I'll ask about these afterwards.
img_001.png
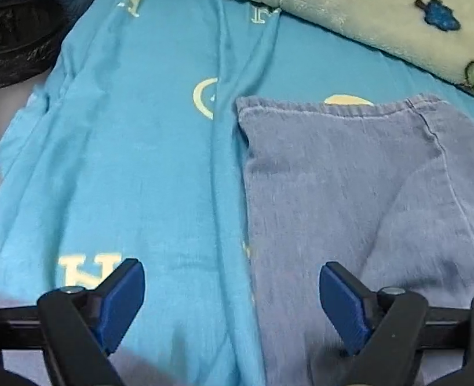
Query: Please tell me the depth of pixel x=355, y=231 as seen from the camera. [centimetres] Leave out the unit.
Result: 28.8
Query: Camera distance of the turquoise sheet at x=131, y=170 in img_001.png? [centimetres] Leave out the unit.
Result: 31.1
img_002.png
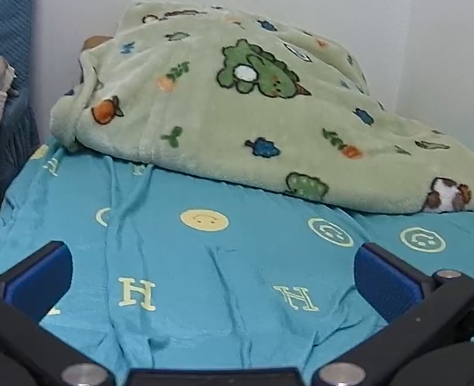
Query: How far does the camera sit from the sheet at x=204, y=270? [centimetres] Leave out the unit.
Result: 51.6
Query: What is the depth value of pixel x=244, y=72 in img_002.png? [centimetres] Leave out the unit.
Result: 85.3
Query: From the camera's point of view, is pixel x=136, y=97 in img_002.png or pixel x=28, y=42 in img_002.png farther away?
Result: pixel x=28, y=42 in img_002.png
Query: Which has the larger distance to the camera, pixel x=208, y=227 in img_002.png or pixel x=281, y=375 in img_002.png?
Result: pixel x=208, y=227 in img_002.png
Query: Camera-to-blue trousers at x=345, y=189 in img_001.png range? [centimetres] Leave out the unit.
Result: 31.0
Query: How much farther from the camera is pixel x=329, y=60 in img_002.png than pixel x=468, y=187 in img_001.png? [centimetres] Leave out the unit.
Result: 95.2
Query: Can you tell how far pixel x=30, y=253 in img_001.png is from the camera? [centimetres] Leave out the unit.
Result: 24.2
